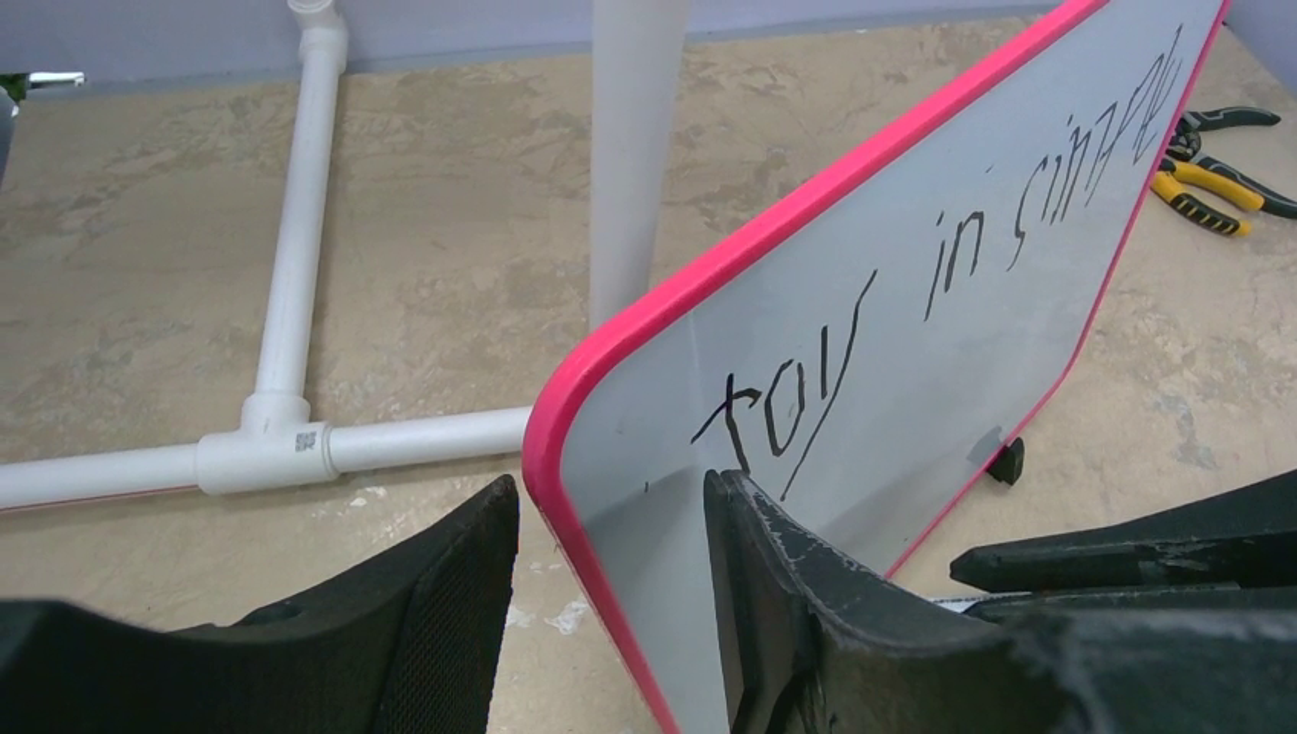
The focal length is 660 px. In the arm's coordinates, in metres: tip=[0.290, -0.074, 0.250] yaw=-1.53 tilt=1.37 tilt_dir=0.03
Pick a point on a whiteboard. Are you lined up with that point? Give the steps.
Whiteboard: pixel (840, 360)
Spot straight below the gripper: (623, 480)
Offset right in the image ≈ 0.063 m
Offset up in the image ≈ 0.046 m
Image right, in the arm's axes = (cos(yaw), sin(yaw)) = (cos(-1.53), sin(-1.53)) = (0.041, -0.999)
Image up, in the arm's axes = (-sin(yaw), cos(yaw)) = (0.999, 0.041)
Move = offset right × image right + offset up × image up = 0.063 × (0.041, -0.999) + 0.046 × (0.999, 0.041) = (0.049, -0.061) m
Target = tip + move = (0.290, -0.074) + (0.049, -0.061) = (0.339, -0.135) m
Distance to move = √(0.049² + (-0.061)²) = 0.078 m
Lined up (within 0.02 m)? 0.078 ≥ 0.02, so no
